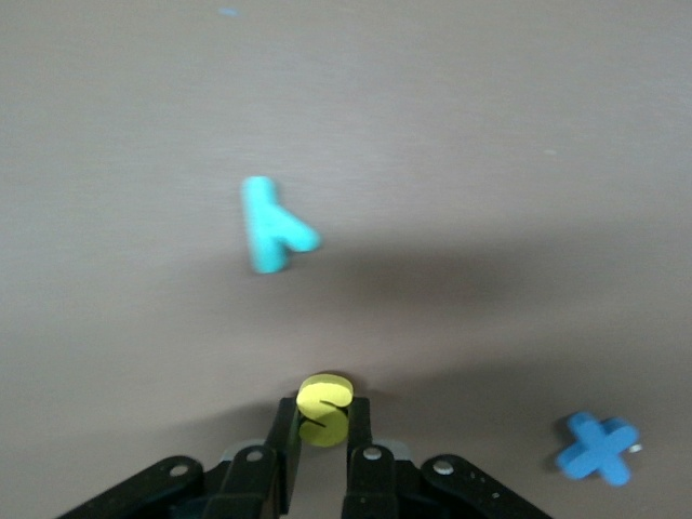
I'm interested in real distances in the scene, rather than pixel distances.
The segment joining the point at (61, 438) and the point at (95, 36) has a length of 6 inches.
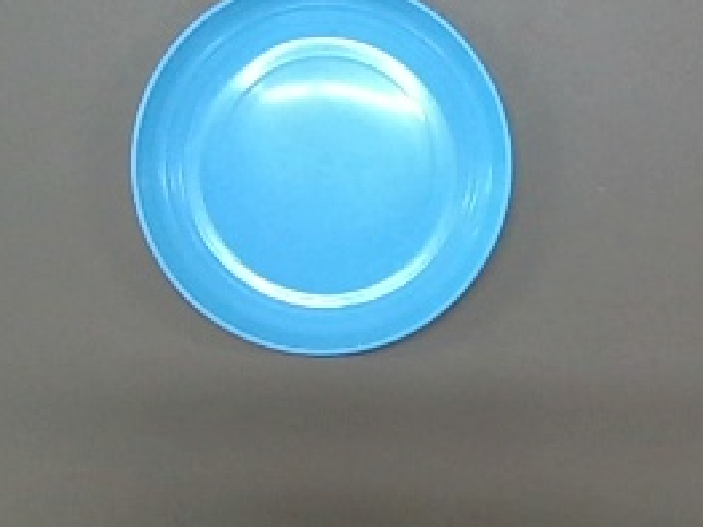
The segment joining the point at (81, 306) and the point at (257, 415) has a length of 4 inches.
